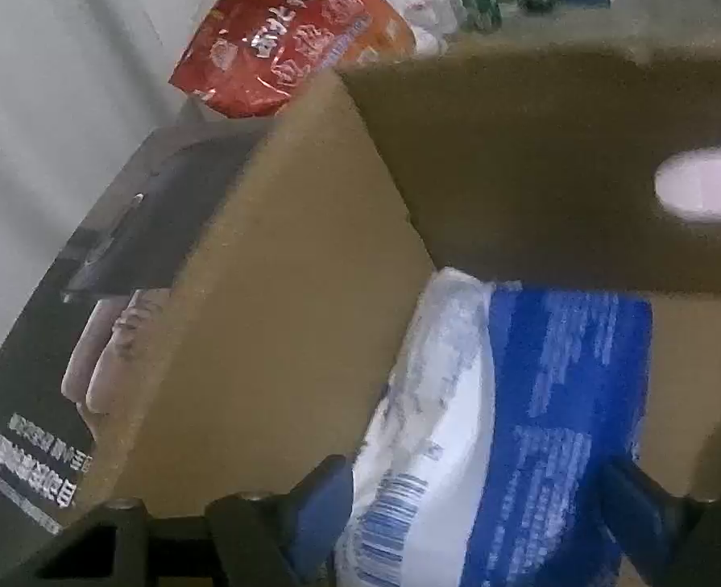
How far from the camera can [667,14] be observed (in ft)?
3.903

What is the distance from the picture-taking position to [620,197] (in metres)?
0.191

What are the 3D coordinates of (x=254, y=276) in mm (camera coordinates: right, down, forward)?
(-32, -5, 177)

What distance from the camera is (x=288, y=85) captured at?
3.923 feet

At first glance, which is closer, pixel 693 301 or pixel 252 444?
pixel 252 444

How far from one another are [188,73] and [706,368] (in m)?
1.141

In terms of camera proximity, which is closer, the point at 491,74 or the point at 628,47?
the point at 628,47

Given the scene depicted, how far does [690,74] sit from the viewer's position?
14.5cm

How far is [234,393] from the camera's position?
0.550 feet

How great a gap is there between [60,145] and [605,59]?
115.5 centimetres

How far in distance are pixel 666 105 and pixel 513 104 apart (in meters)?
0.049

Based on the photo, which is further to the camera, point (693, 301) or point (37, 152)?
point (37, 152)

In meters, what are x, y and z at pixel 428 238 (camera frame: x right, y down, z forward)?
(0.028, -0.023, 0.248)

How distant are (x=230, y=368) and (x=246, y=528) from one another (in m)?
0.082

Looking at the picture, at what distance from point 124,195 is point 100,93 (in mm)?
747

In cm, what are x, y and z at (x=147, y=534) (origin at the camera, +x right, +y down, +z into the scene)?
(-3.5, 3.7, 8.5)

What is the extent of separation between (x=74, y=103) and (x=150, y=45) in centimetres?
24.1

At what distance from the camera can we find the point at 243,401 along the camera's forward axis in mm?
170

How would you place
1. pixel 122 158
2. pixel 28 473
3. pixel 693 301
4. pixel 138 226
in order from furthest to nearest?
pixel 122 158 > pixel 138 226 > pixel 28 473 > pixel 693 301

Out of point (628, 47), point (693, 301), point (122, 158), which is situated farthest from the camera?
point (122, 158)

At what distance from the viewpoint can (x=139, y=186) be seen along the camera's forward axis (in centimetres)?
55.1

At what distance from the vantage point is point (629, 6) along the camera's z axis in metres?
1.257

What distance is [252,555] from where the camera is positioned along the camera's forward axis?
8.0cm
